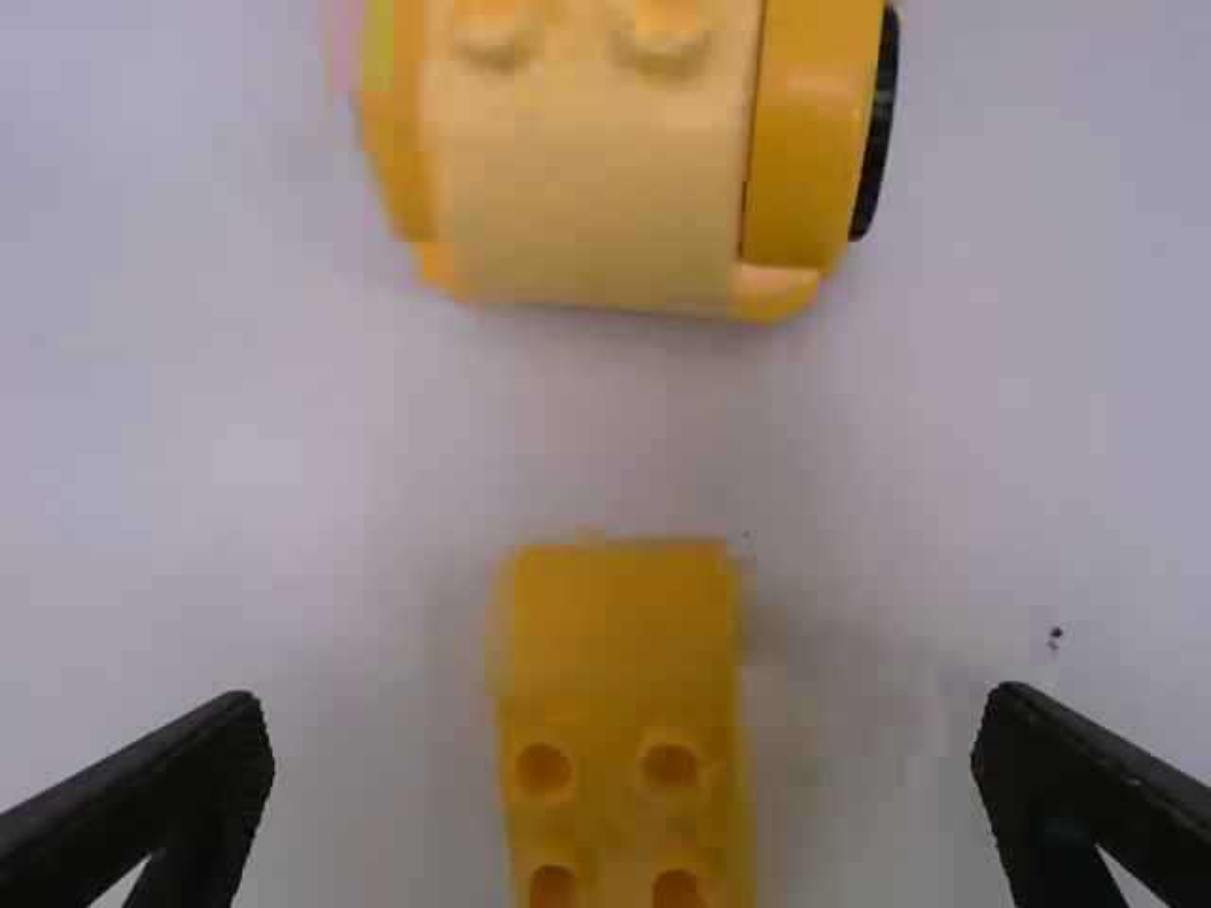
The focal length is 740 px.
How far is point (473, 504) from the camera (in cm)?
11.8
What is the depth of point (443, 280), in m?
0.097
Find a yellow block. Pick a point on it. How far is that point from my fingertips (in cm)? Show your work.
Where the fingertips would meet: at (625, 729), depth ≈ 9.5 cm
Yellow block: at (615, 642), depth ≈ 9.5 cm
Ahead = object depth - fingertip depth = 9.5 - 9.5 = 0.0 cm
Right of the fingertips ≈ -0.1 cm
Down from the fingertips ≈ -1.1 cm
Straight-line distance = sqrt(ahead^2 + right^2 + down^2) = sqrt(0.0^2 + (-0.1)^2 + (-1.1)^2) = 1.1 cm
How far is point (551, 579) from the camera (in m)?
0.102
